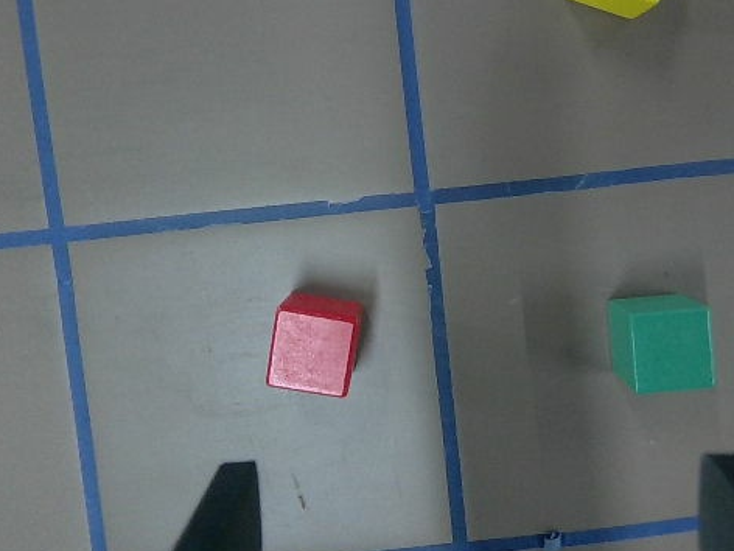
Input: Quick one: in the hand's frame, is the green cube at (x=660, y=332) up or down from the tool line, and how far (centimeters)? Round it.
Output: You'd move 4cm down.
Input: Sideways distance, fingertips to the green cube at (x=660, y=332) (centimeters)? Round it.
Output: About 13cm to the right, I think.
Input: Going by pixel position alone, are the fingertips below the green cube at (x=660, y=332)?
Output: Yes.
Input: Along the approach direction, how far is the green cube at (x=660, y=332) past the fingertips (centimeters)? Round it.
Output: It's 27cm.
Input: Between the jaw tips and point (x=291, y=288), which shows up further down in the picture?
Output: The jaw tips are further down in the picture.
